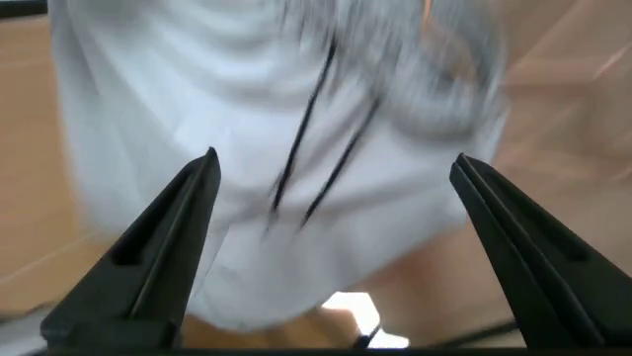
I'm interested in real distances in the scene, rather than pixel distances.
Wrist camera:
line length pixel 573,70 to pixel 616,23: 7 cm
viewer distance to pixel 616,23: 42 cm
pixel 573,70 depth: 48 cm
